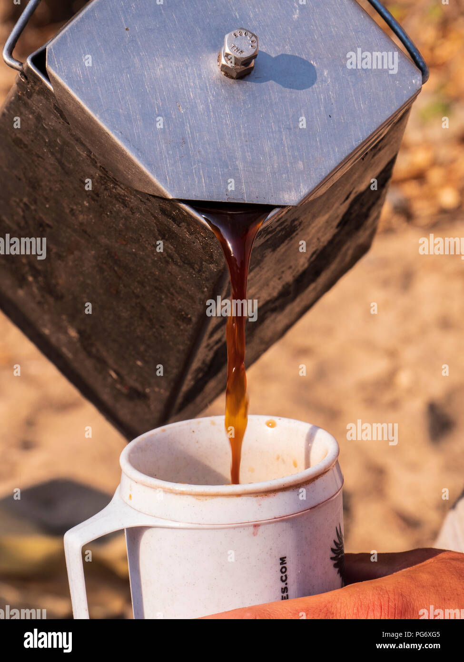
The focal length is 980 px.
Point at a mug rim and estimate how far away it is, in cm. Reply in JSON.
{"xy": [230, 488], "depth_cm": 37.0}
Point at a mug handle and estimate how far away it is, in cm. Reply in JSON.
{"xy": [94, 531], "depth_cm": 37.4}
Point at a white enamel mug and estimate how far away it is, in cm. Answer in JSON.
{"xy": [221, 519], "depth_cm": 36.9}
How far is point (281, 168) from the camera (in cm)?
39.9
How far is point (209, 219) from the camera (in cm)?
40.7
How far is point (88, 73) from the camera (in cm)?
40.0
